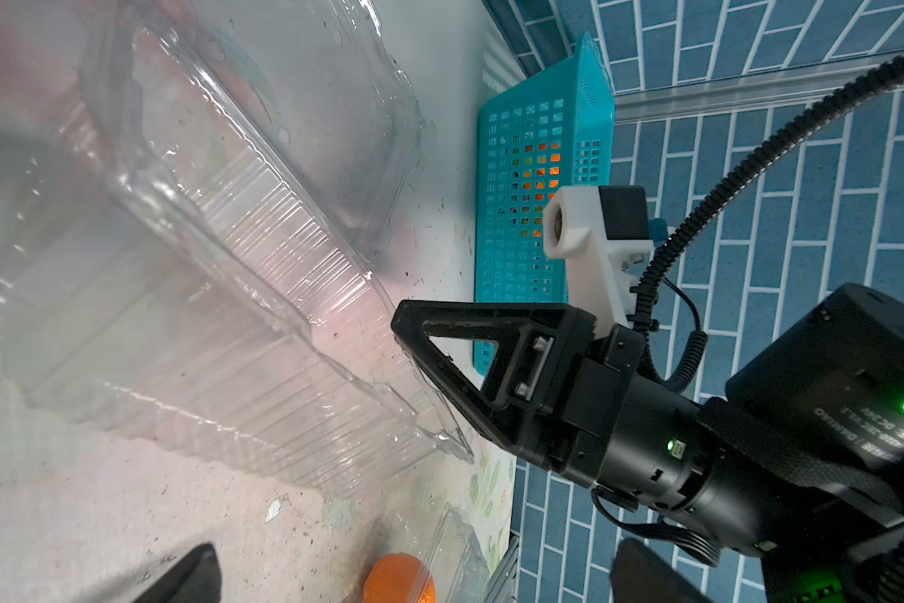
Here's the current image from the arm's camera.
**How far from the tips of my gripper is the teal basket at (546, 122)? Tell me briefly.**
Roughly 37.7 cm.

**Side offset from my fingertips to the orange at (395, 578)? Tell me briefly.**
Roughly 1.6 cm left for the orange at (395, 578).

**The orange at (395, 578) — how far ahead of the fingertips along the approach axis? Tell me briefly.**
13.3 cm more.

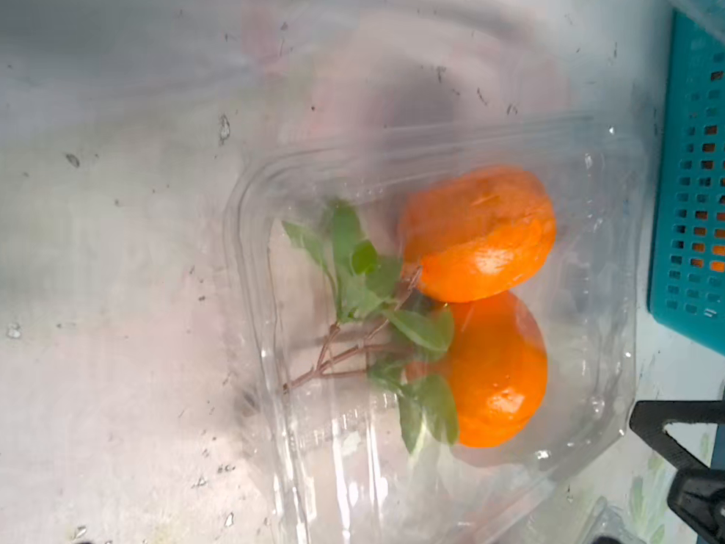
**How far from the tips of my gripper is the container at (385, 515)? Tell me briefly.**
Roughly 16.0 cm.

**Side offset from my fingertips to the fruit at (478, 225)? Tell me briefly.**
Roughly 5.7 cm right for the fruit at (478, 225).

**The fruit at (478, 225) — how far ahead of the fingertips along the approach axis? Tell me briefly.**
13.1 cm more.

